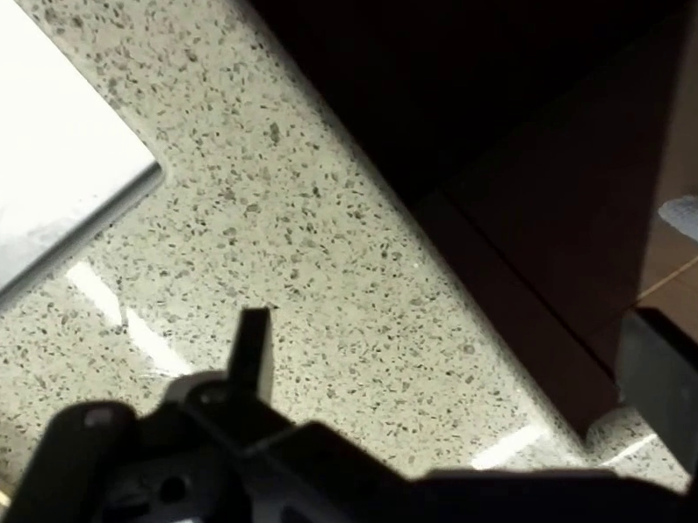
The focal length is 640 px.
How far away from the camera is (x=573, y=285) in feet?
2.23

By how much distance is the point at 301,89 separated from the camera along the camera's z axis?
0.35 m

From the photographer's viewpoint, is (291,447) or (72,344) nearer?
(291,447)

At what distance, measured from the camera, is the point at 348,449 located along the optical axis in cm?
9.2

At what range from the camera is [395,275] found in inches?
15.59

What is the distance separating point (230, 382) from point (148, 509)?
0.03m

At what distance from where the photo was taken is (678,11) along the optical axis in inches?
42.63

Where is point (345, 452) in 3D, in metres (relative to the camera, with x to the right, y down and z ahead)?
(-0.001, 0.027, 0.091)

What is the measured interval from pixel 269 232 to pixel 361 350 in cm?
9.8

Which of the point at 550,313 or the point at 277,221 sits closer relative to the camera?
the point at 277,221

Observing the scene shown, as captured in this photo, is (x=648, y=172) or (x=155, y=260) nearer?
(x=155, y=260)

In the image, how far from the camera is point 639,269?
631 millimetres

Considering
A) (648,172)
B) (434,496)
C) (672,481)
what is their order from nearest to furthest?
1. (434,496)
2. (672,481)
3. (648,172)

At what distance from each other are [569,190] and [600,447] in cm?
46.0

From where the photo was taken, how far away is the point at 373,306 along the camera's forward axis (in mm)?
402

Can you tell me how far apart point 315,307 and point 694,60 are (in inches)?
30.26

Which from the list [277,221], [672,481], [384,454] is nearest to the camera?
[277,221]

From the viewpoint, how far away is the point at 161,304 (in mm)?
388

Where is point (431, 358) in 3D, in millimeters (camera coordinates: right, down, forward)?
(53, 63, 419)

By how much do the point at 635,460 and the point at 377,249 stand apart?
25.0 centimetres

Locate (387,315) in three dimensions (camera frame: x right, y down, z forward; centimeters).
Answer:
(2.4, 3.4, 40.5)

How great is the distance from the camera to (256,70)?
0.35 meters

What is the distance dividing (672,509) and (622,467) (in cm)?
42.9
